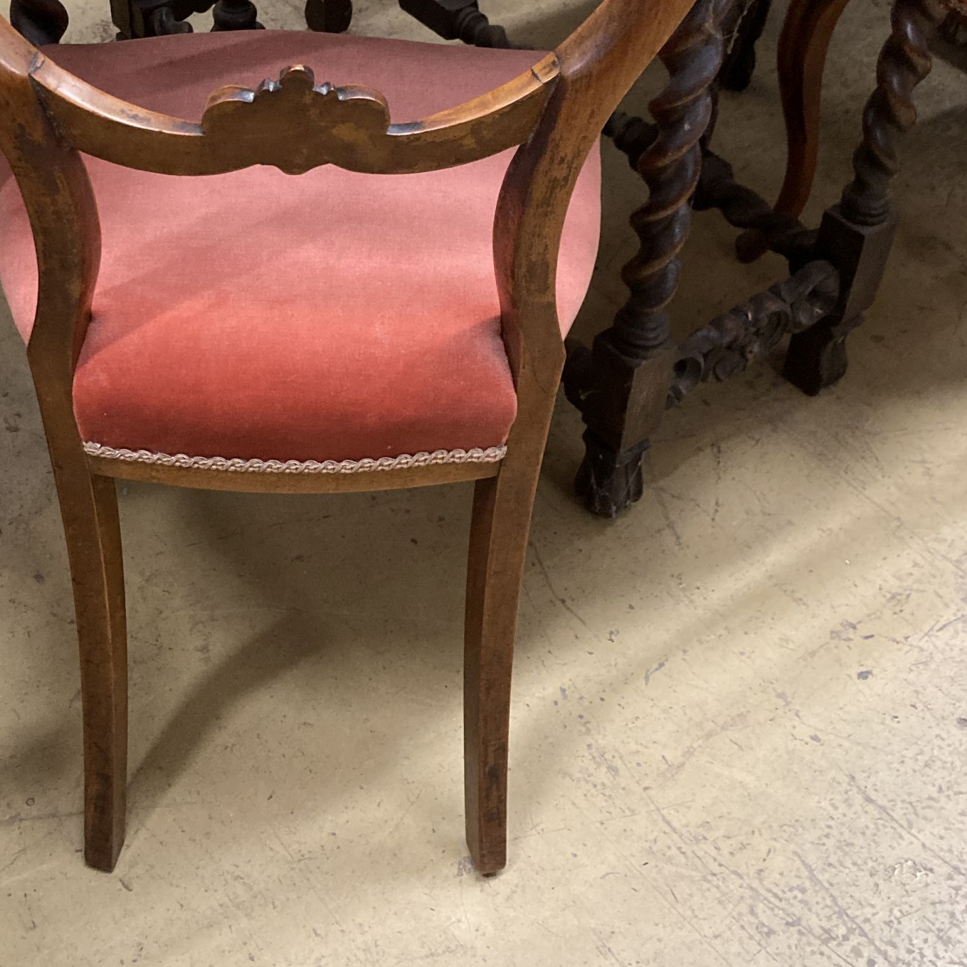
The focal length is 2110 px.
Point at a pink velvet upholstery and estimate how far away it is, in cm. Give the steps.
Position in the image: (297, 270)
Endpoints: (1, 265), (588, 276)
Size in the image = √((588 - 1)² + (276 - 265)²) = 587 px
Real size ≈ 41.1 cm
Distance from the camera = focal length × real size / size in the image = 2110 × 41.1 / 587 = 147.7 cm
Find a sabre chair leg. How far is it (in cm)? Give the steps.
Position in the image: (498, 631)
Endpoints: (479, 870), (555, 365)
Size in the image = √((555 - 479)² + (870 - 365)²) = 511 px
Real size ≈ 39.3 cm
Distance from the camera = focal length × real size / size in the image = 2110 × 39.3 / 511 = 162.3 cm
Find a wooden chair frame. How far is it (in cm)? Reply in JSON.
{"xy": [289, 107], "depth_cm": 127.1}
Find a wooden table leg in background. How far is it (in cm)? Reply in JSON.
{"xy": [652, 262], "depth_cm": 184.0}
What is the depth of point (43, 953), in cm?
169.4
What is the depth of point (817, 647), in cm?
191.1
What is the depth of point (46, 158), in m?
1.315
